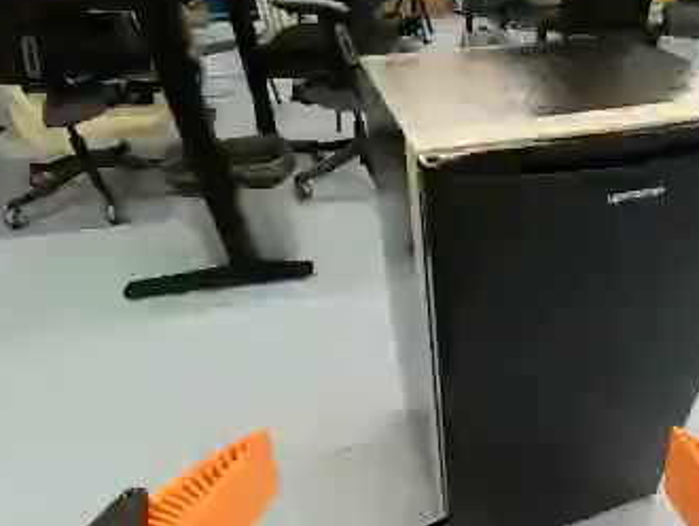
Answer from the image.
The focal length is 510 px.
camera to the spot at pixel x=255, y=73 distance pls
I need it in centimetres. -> Its depth is about 241.0 centimetres.
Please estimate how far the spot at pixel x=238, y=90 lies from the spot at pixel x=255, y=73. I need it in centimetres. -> 128.9 centimetres
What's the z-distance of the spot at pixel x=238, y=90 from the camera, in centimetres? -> 363.2 centimetres.
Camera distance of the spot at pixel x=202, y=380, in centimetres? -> Looks like 142.0 centimetres.
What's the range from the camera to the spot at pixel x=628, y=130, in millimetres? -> It's about 500 millimetres away.
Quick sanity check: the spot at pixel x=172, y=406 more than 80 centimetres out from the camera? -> Yes.
